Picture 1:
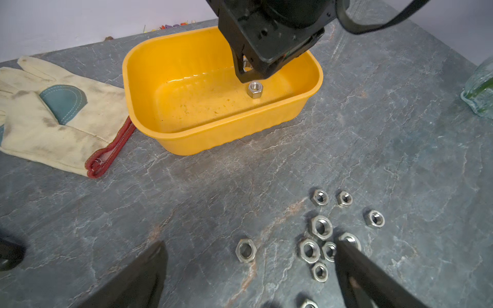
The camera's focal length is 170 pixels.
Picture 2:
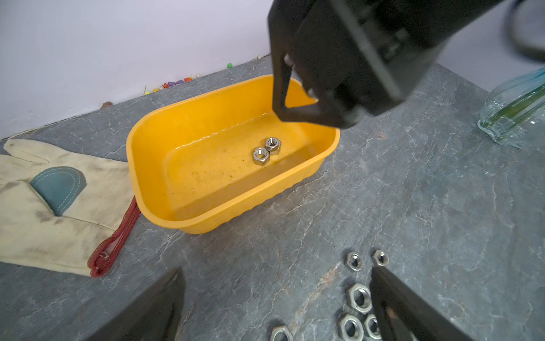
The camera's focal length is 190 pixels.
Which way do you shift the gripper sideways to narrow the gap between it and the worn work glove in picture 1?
left
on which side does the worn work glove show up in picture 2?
left
